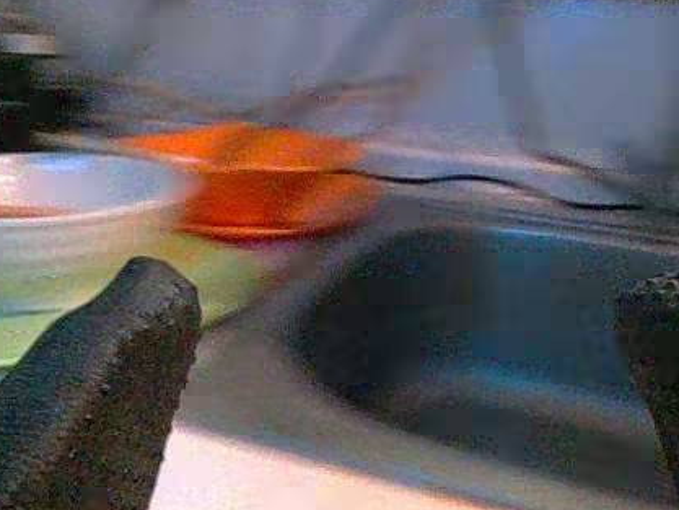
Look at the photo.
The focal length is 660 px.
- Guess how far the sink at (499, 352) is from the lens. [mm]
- 601 millimeters
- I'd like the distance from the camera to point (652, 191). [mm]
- 559 millimeters
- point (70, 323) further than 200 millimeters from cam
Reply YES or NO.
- NO
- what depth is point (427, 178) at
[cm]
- 67.4 centimeters
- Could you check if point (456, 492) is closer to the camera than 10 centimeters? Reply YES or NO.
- NO
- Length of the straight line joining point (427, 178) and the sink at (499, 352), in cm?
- 19.3 centimeters
